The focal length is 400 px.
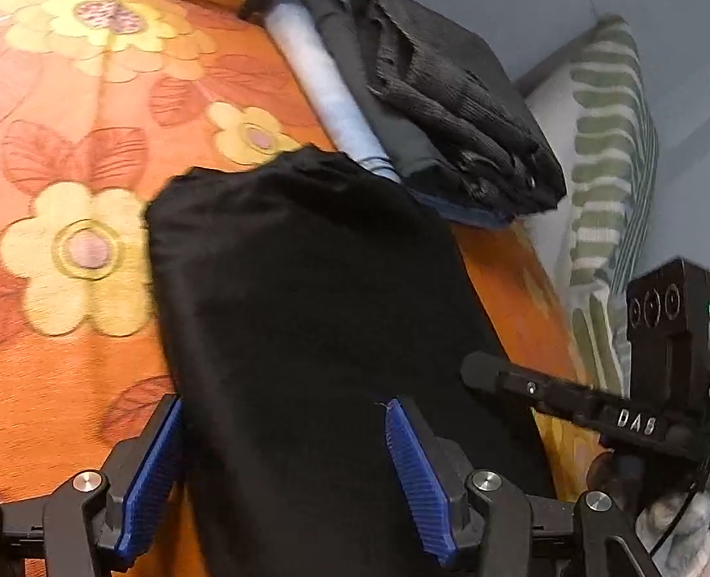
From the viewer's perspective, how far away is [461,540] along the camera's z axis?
0.063 meters

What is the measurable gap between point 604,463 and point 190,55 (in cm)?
37.1

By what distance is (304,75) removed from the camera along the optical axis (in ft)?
0.949

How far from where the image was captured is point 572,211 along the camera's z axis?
0.583 meters

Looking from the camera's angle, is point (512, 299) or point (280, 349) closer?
point (280, 349)

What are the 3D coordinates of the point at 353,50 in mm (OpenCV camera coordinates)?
(5, -193, 285)

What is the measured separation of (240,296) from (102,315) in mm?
48

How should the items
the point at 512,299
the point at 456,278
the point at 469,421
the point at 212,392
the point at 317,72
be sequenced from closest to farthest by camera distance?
the point at 212,392 < the point at 469,421 < the point at 456,278 < the point at 317,72 < the point at 512,299

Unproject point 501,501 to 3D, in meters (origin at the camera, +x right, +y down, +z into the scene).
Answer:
(0.031, 0.042, 0.070)

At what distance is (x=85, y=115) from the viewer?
5.70 inches

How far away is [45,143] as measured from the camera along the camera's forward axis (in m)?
0.124

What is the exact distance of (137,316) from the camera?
0.122m

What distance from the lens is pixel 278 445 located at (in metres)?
0.106

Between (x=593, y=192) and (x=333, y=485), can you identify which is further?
(x=593, y=192)

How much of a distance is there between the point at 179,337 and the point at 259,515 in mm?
57

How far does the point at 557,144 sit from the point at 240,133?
0.562 m

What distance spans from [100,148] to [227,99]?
0.105 meters

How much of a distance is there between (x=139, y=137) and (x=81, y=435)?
139mm

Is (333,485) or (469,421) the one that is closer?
(333,485)

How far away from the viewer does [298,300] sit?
13.8 centimetres

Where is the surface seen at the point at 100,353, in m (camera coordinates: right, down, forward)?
(-0.080, 0.020, 0.106)

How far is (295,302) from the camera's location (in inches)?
5.38

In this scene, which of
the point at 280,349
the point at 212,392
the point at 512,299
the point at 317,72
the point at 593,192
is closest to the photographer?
the point at 212,392
